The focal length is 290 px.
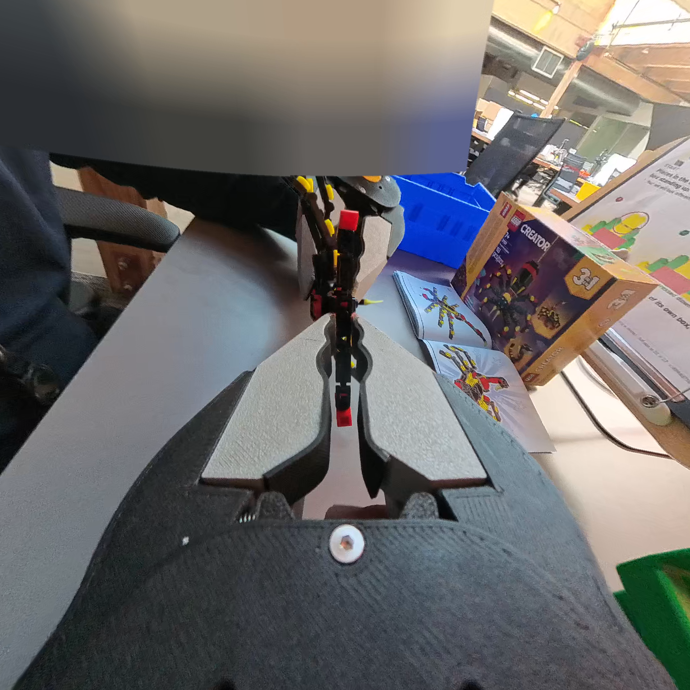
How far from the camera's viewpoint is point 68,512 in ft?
0.473

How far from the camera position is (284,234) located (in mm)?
379

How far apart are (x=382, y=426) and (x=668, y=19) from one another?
309.22 inches

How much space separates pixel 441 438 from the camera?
0.241ft

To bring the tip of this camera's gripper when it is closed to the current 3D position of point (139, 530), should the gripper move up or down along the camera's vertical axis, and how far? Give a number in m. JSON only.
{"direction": "down", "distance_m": 0.049}

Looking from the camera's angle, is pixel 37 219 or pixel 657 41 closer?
pixel 37 219

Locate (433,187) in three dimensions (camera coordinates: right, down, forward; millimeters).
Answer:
(180, -321, 589)

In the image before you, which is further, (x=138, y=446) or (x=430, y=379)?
(x=138, y=446)

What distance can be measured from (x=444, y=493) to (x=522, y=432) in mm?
263

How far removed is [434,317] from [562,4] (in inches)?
321.22

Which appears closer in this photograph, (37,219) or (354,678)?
(354,678)

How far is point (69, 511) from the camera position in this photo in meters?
0.145

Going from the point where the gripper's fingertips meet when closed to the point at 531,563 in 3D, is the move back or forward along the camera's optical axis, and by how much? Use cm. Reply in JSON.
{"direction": "back", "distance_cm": 10.5}

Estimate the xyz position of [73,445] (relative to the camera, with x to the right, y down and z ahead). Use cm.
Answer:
(-15.4, 5.7, 16.4)

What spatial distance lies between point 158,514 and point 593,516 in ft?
1.035

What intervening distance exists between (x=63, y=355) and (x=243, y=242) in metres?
0.213

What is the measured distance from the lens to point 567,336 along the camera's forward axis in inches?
10.79

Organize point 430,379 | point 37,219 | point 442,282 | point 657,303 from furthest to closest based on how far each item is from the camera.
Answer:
point 442,282
point 657,303
point 37,219
point 430,379

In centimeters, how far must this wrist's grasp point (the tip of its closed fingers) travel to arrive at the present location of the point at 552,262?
25.3

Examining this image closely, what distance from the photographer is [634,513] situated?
250 mm

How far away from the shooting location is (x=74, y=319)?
287 mm

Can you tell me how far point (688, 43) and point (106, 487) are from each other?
7.807 metres

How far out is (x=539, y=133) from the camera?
1.271 meters

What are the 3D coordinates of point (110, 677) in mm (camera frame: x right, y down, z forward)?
(-30, 42, 37)

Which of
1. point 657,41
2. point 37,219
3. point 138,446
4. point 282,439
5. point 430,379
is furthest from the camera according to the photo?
point 657,41

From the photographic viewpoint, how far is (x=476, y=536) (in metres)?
0.051

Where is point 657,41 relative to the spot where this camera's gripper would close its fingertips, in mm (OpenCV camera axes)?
(4773, -4621, 4274)
